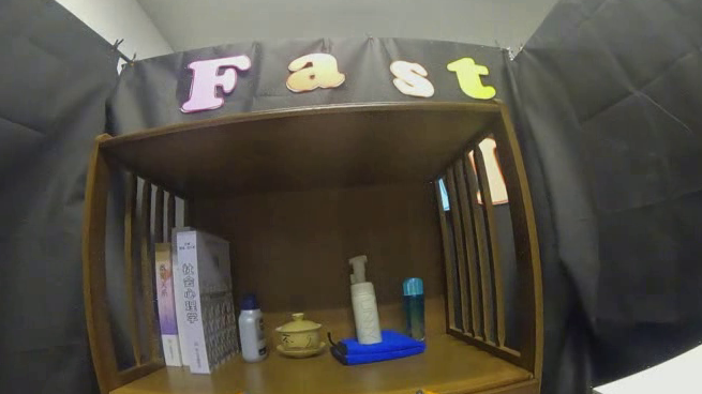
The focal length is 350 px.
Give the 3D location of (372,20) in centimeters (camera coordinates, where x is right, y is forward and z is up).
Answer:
(16.4, 214.2, 141.3)

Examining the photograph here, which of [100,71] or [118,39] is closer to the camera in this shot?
[100,71]

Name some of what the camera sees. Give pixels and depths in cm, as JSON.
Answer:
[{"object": "teal bottle", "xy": [414, 307], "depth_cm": 58.9}, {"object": "pump bottle", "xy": [364, 304], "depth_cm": 59.4}, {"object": "countertop stand books", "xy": [200, 299], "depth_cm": 46.4}, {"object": "blue cloth", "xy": [377, 348], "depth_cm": 50.3}, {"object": "small white bottle", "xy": [251, 329], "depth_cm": 52.1}, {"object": "yellow lidded pot", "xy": [300, 336], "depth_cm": 53.4}]

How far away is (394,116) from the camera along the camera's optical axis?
444 millimetres

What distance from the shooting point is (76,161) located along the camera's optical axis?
3.073 ft

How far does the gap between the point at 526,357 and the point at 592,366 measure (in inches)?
34.30

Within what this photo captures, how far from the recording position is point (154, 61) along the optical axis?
136.6cm

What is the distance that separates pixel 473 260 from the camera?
1.827ft

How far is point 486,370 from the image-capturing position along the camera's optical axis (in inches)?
14.99

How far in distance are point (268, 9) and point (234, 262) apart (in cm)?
223.5

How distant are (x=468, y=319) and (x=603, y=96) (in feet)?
3.350

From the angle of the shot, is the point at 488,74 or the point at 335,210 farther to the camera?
the point at 488,74

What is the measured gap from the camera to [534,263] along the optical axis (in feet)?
1.170

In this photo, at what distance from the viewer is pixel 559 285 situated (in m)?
1.073

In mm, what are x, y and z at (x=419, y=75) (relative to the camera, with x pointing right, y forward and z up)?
(306, 1463, 629)

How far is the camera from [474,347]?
1.672 ft

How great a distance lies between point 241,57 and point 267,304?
4.244 ft

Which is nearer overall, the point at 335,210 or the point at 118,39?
the point at 335,210
